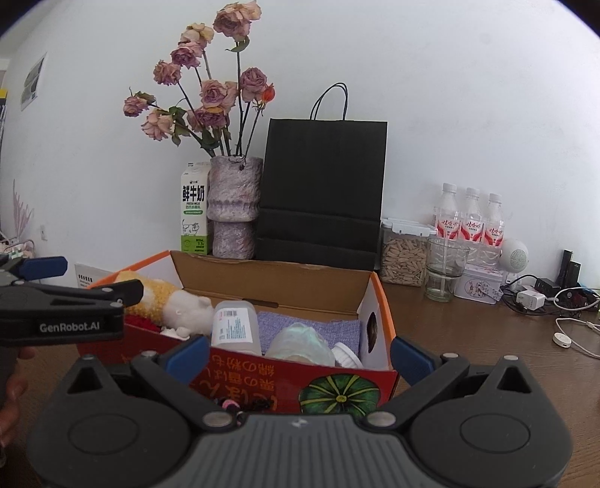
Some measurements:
How far back from the lens is the cardboard box located at (284,276)? Measure in millimetres. Digits only.
413

Can you tell how far the point at (473,216) is from the camera? Measure in millimetres. Digits only.
544

Check whether the distance from the camera to the counter located at (487,337) exceeds 100 mm. (yes/no)
Yes.

Tell me the distance from the camera to the vase located at (234,210). Measure in millimetres. Digits only.
600

Distance from the cardboard box located at (284,276) to the point at (473,216)? Measure in millimetres. Digits only.
459

How much more distant than the point at (371,457) is the point at (267,297)? Measure in millimetres. Digits only.
384

